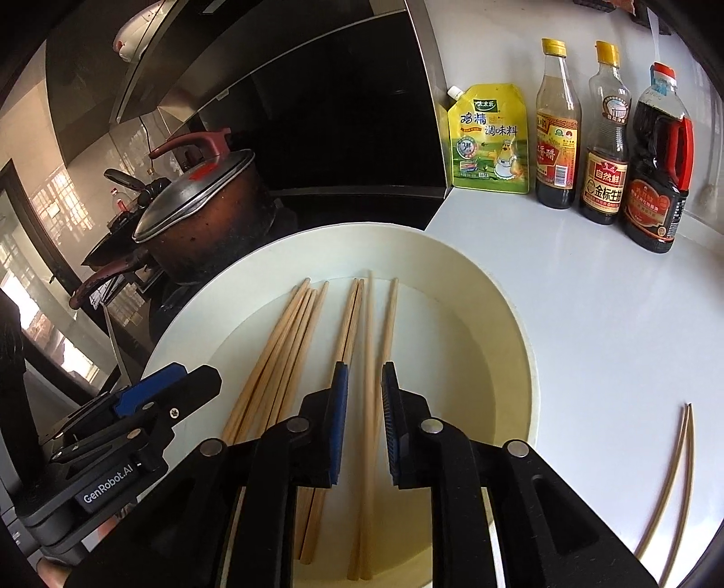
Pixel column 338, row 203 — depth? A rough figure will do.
47 cm.

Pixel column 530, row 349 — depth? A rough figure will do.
12 cm.

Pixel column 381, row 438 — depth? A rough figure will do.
17 cm.

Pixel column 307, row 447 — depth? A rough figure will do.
7 cm.

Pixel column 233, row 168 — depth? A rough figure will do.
25 cm.

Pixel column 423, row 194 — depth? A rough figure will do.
41 cm.

